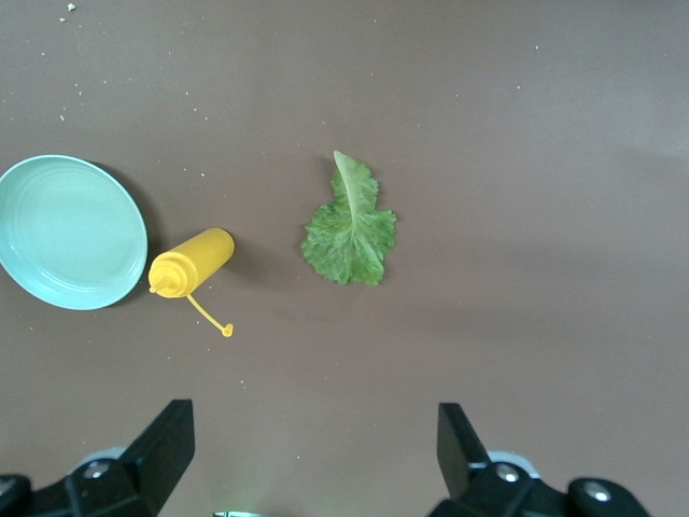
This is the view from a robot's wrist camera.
- With x increasing to the right across the image, is the x-coordinate of the yellow squeeze bottle at pixel (183, 268) less than that of the green lettuce leaf?
A. no
B. yes
- B
- Is the yellow squeeze bottle at pixel (183, 268)'s pixel column index in the image higher than the green lettuce leaf's?
A. yes
B. no
- B
